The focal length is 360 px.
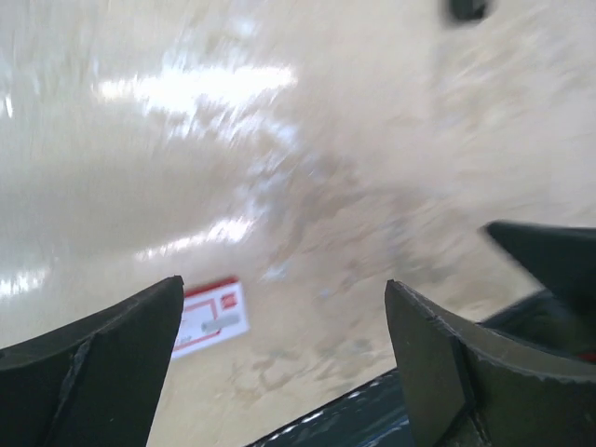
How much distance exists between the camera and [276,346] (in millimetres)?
291

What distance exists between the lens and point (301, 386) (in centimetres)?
31.1

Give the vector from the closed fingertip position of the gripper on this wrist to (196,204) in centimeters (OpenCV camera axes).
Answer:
(-6.3, -3.9, 9.1)

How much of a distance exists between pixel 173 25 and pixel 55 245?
14.6 cm

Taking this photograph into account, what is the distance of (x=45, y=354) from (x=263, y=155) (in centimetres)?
19.8

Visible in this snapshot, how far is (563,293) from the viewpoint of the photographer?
0.233 meters

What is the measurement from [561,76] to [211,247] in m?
0.411

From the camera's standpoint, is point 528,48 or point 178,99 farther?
point 528,48

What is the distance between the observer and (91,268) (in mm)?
218

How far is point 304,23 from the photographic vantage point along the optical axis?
0.814 feet

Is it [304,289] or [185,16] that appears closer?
[185,16]

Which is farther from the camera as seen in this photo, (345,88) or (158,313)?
(345,88)

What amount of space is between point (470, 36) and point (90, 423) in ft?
1.232

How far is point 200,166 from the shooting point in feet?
0.773

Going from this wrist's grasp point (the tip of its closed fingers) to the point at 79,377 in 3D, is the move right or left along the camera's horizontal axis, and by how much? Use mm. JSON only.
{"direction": "left", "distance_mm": 40}

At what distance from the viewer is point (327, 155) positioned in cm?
27.7

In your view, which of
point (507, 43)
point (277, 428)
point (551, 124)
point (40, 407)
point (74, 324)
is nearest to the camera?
point (40, 407)

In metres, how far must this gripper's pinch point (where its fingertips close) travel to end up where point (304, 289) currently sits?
0.146

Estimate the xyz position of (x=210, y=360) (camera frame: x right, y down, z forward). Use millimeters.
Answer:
(-69, 99, 266)

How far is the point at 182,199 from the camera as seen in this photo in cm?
23.5

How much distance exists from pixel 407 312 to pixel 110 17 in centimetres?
21.6

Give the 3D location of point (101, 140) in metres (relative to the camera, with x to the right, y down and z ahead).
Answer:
(-0.117, -0.050, 0.207)

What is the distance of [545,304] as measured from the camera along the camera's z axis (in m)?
0.445

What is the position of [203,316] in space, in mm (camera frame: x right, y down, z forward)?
(-68, 61, 246)

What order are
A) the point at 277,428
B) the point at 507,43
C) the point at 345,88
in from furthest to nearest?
the point at 507,43 → the point at 277,428 → the point at 345,88

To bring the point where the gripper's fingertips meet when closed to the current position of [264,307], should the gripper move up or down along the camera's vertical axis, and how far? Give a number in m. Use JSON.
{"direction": "down", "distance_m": 0.038}

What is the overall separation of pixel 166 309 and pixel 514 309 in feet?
1.434
